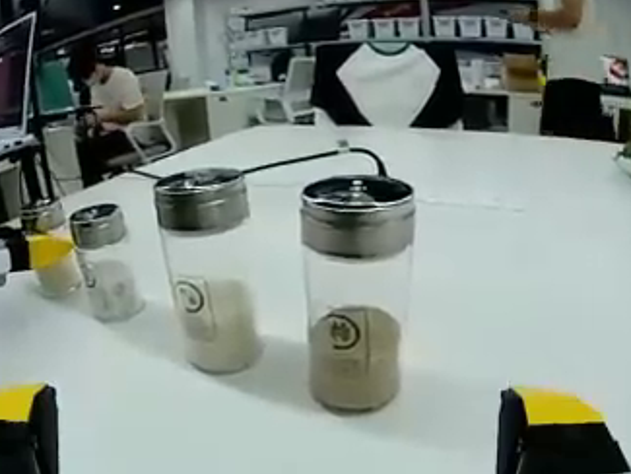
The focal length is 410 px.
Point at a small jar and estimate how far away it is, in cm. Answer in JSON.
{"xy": [200, 204], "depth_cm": 21.1}
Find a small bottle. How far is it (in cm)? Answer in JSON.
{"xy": [59, 278], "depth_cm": 34.2}
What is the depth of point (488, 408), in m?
0.19
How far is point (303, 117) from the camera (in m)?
3.42
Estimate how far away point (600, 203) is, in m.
0.45
